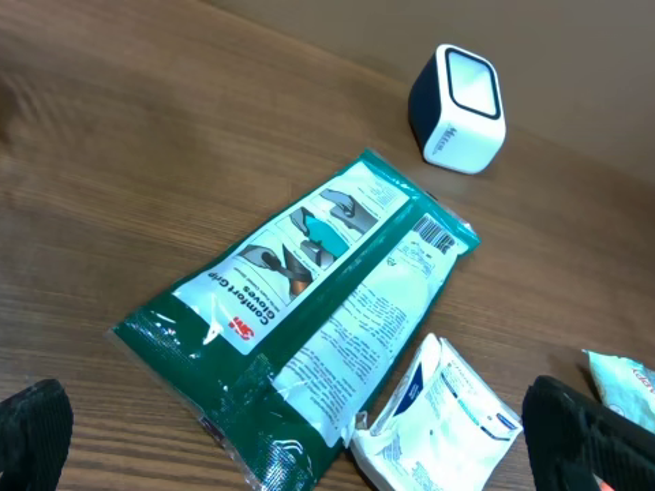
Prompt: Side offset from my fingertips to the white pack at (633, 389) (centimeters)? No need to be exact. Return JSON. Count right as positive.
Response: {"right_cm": 26}

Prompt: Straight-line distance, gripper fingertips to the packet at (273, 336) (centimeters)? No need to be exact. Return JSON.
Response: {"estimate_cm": 18}

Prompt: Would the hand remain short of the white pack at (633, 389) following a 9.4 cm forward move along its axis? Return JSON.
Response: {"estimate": true}

